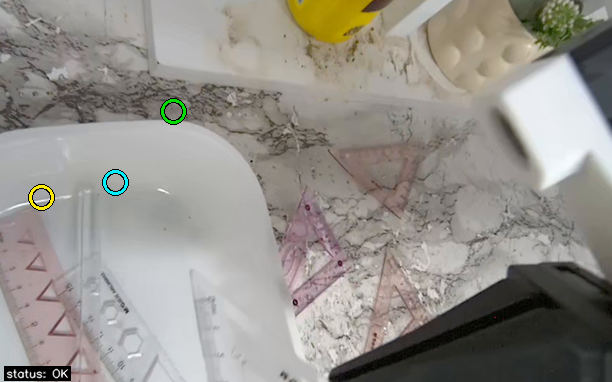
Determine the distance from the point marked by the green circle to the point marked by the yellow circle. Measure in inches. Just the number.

4.1

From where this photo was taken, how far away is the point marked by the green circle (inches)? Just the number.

12.8

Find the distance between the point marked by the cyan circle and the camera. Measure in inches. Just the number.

11.0

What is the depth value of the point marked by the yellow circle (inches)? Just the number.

10.1

